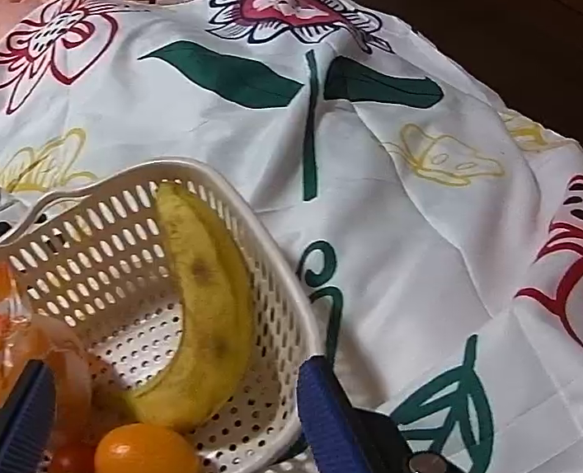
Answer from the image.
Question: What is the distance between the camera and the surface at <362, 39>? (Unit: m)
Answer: 0.478 m.

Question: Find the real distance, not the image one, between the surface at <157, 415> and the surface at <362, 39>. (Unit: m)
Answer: 0.406 m.

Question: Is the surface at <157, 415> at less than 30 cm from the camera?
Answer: Yep.

